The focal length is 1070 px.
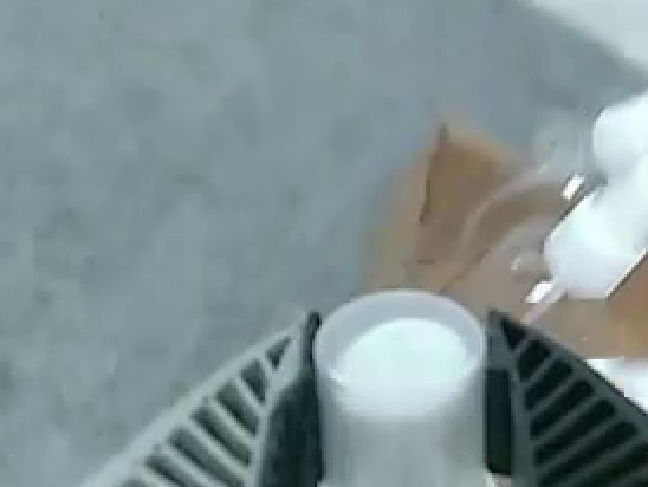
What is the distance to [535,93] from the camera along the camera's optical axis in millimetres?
420

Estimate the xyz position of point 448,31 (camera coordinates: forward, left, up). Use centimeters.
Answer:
(42.3, -4.9, 8.5)

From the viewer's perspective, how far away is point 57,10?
0.369 meters

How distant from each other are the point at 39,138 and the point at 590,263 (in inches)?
6.85

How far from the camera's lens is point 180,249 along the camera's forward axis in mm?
341

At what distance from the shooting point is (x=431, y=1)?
428mm

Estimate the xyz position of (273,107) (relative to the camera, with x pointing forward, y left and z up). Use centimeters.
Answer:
(37.8, 1.8, 4.8)

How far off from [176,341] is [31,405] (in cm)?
4.3

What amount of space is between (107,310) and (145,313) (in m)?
0.011

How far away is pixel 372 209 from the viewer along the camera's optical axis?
0.371 m

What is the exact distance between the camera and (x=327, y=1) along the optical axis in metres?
0.409

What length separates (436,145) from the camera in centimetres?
39.3

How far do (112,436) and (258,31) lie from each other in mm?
158

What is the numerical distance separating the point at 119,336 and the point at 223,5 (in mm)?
134

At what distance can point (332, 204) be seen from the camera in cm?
36.6

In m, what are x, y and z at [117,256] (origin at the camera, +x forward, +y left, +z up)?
(0.335, 0.062, -0.004)

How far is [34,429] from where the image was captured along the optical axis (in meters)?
0.305
